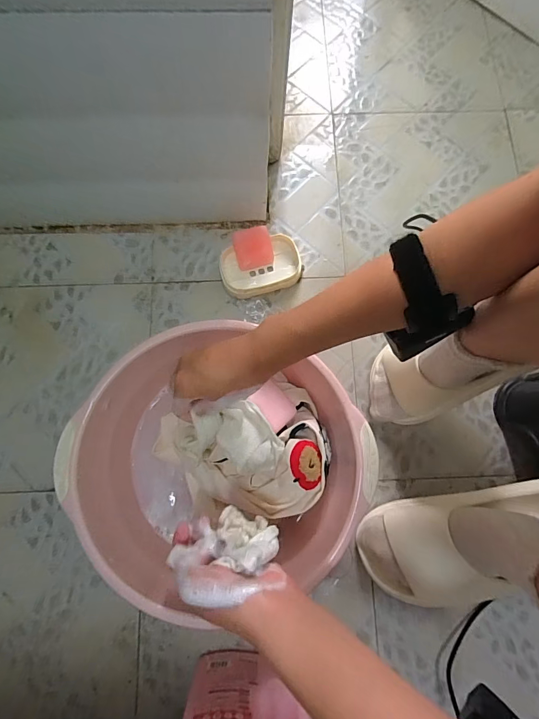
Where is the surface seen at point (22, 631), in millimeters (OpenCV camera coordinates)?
(-315, 348, 466)

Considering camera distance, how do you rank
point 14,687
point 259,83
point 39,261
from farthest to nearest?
point 39,261
point 14,687
point 259,83

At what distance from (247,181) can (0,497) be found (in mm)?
551

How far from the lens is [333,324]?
0.927 ft

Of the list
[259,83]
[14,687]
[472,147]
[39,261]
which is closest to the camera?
[259,83]

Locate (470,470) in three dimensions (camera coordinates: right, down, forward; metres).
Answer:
(0.283, 0.156, 0.517)

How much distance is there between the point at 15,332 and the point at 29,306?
0.143 feet

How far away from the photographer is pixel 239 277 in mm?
561

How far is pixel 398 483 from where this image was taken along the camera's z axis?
1.671 ft

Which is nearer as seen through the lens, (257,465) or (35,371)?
(257,465)

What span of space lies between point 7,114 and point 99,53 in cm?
14.3

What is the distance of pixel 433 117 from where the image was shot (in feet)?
2.149

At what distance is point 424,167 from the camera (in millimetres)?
625

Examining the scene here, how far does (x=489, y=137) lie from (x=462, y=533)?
2.165 feet

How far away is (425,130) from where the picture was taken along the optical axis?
64.6 cm

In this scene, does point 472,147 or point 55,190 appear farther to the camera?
point 472,147

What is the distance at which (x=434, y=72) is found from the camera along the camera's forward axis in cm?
68.1

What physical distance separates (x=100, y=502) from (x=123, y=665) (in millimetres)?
234

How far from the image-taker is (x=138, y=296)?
0.563m

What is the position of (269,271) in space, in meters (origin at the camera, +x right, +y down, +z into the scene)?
(0.000, -0.136, 0.566)

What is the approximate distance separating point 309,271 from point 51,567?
550mm

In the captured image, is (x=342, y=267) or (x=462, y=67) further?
(x=462, y=67)

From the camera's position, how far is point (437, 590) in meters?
0.408
